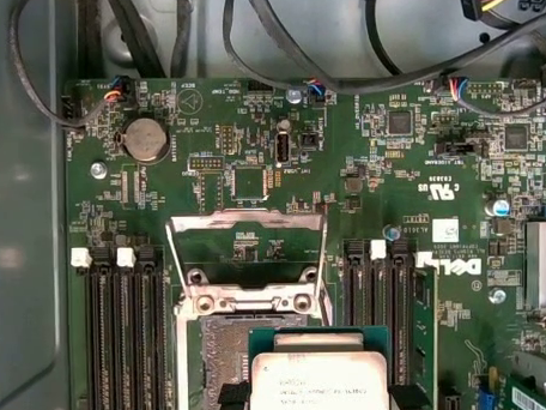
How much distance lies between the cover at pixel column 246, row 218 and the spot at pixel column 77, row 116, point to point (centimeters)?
approximately 9.5 centimeters
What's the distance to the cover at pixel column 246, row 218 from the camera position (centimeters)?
approximately 22.4 centimeters
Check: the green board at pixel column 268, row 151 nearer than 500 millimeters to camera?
yes
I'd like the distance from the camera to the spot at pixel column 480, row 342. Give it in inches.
approximately 9.1 inches
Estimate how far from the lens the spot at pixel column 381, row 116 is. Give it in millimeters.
approximately 231 millimeters
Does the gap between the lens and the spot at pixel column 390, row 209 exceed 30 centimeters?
no
